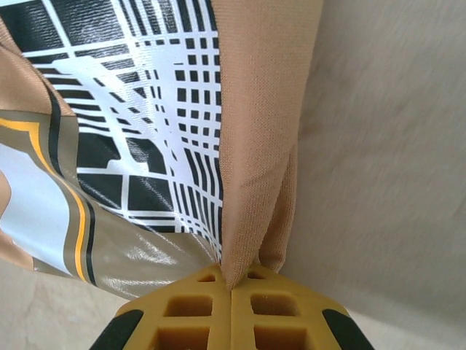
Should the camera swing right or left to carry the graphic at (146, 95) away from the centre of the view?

right

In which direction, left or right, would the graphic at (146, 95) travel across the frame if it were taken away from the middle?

left

